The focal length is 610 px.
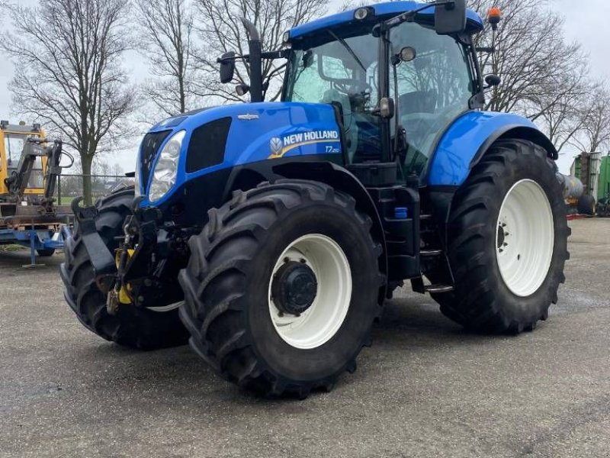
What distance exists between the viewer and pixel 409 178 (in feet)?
15.2

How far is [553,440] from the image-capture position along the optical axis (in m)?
2.95

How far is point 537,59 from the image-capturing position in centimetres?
2175

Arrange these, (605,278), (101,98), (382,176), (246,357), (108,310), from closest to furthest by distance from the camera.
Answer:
(246,357) < (108,310) < (382,176) < (605,278) < (101,98)

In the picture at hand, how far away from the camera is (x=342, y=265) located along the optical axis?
3.84m

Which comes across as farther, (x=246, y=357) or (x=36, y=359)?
(x=36, y=359)

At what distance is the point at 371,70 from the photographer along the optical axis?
4.62 meters

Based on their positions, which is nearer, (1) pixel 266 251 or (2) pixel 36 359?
(1) pixel 266 251

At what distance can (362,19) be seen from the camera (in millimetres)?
4523

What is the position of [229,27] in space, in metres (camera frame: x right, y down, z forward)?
(-2.66, -7.15, 21.73)

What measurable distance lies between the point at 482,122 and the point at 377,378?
2329mm

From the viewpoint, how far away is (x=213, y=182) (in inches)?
154

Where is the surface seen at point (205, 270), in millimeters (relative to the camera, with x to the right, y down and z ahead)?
(-524, 219, 3229)

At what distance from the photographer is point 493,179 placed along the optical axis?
4.78m

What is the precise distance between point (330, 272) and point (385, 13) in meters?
2.03

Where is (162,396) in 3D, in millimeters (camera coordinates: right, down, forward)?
(-851, 996, 3648)

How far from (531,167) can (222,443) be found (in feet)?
11.7

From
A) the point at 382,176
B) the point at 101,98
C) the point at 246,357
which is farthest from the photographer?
the point at 101,98

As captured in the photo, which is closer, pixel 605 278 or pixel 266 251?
pixel 266 251

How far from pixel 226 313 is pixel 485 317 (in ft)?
7.78

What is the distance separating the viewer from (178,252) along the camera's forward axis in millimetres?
3793

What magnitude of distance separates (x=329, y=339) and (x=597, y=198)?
23524mm

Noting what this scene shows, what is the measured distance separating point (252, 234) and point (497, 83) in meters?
3.62
